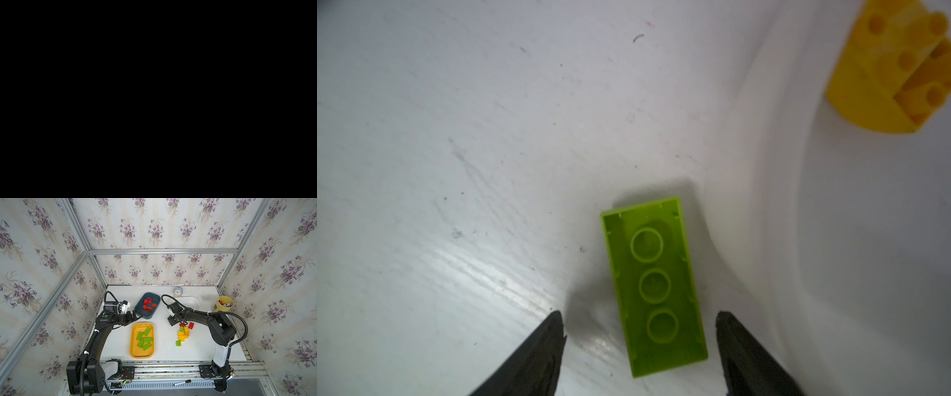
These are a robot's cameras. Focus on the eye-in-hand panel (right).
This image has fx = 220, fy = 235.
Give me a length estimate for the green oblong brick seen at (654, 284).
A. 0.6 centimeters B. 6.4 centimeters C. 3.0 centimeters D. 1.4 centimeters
B
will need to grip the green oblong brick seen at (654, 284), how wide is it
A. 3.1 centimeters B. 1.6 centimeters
A
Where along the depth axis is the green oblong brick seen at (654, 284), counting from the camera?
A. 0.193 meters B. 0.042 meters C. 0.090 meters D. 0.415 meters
C
